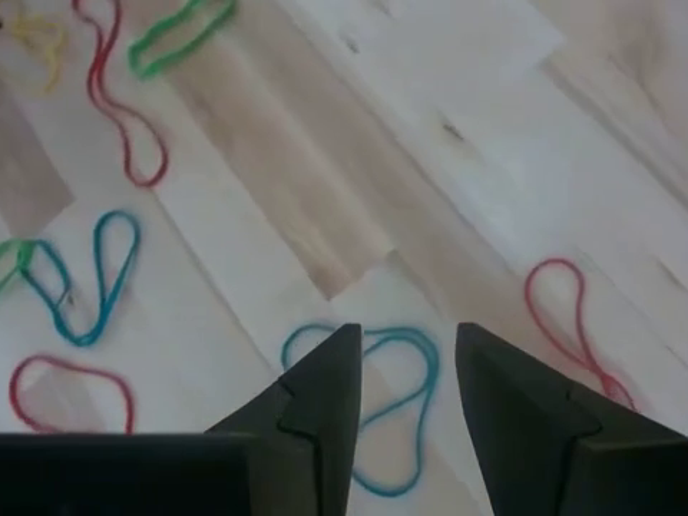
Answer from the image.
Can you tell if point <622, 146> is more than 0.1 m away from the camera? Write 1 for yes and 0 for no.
1
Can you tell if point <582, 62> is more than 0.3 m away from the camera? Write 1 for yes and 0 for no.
0
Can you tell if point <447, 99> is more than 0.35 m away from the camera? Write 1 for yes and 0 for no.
0
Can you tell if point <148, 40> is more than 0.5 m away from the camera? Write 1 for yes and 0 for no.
0
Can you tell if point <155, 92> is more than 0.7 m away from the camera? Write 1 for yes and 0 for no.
0
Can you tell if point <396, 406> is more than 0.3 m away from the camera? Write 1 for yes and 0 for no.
0
